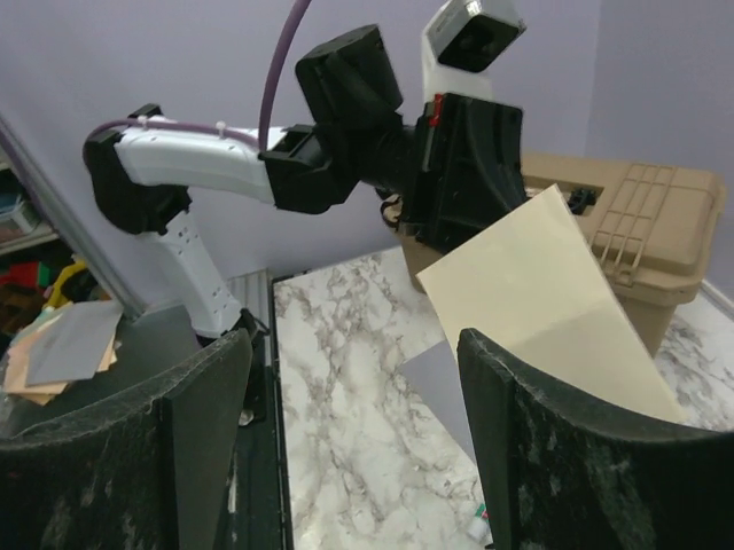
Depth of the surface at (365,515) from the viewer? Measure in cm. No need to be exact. 57 centimeters
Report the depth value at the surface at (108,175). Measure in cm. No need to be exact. 48 centimeters
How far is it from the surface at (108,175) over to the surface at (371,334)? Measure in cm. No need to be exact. 48 centimeters
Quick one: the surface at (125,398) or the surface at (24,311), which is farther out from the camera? the surface at (24,311)
